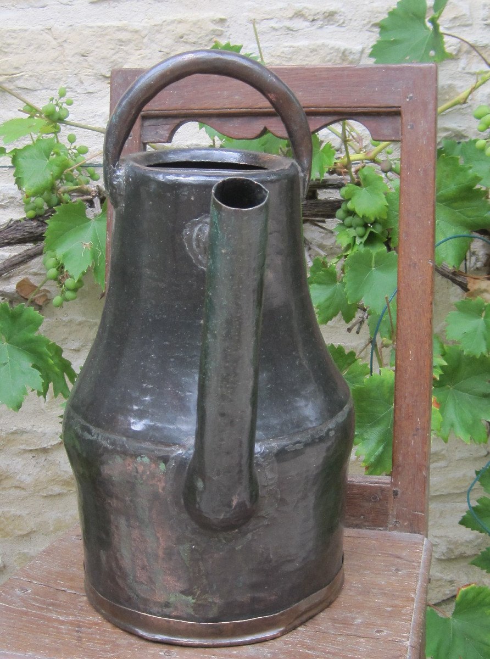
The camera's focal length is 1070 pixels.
Q1. nearer the camera? the watering can spout or the watering can mouth opening @ 207,161
A1. Going with the watering can spout.

Q2. nearer the camera? point 7,335 or point 308,373
A2. Going with point 308,373.

Q3. Kindly provide the distance between the watering can spout @ 229,359 and the watering can handle @ 214,68. I need it in cm.
A3. Around 26.6 cm, point to point.

